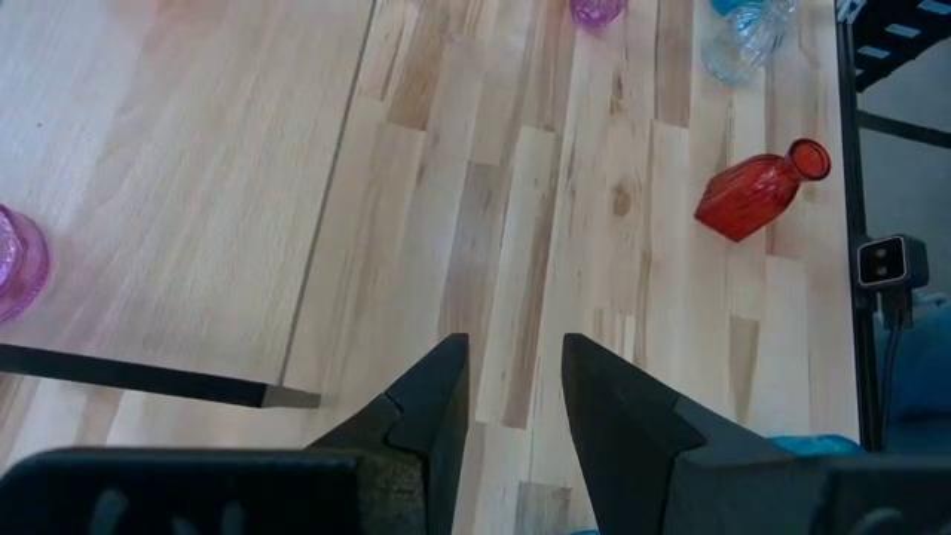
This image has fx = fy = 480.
Prompt: When the wrist drifts left in the image from above the red vase at [751, 192], is it going toward or away from the ribbed pink vase at [24, 251]?
[1] toward
[2] away from
Response: [1]

Prompt: If x were measured rightward from the left edge, which of the ribbed pink vase at [24, 251] and the image centre would have the higher x, the centre or the object?
[1] the centre
[2] the object
Response: [1]

